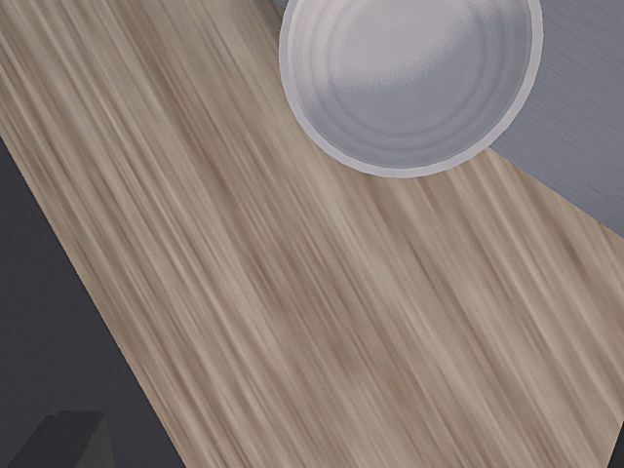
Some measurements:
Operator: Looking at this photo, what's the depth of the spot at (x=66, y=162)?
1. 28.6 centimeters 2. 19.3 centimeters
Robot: 2.
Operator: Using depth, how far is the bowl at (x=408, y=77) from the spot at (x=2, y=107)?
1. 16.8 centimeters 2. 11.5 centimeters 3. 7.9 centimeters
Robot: 1.
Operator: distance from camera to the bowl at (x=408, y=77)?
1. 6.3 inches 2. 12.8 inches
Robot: 1.
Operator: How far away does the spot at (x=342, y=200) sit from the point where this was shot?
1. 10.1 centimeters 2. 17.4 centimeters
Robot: 2.
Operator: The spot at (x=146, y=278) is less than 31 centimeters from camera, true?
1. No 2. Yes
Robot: 2.
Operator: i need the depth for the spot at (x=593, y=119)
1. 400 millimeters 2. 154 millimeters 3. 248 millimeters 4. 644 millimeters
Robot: 2.
